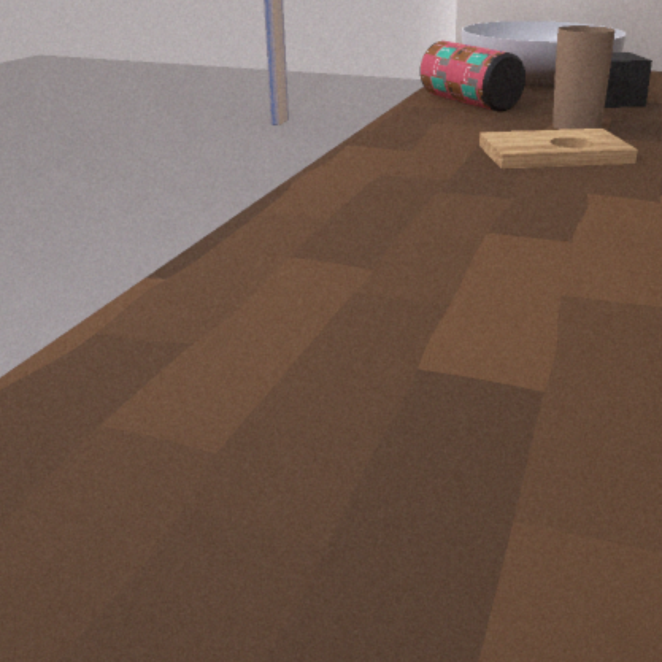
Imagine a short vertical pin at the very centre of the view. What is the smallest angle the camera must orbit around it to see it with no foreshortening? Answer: Roughly 29°.
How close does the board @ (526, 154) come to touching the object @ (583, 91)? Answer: Roughly 1.4 inches.
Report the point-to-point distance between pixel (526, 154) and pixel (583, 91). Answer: Roughly 5.9 inches.
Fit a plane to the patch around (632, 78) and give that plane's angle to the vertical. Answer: Roughly 0°.
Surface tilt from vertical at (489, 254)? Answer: Roughly 90°.
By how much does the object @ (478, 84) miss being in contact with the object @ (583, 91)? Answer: Roughly 2.6 inches.
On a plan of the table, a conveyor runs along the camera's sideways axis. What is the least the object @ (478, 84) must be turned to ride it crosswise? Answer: Roughly 31°.
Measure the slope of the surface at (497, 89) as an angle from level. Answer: Roughly 90°.
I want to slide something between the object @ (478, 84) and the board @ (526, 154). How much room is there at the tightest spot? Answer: Roughly 4.9 inches.
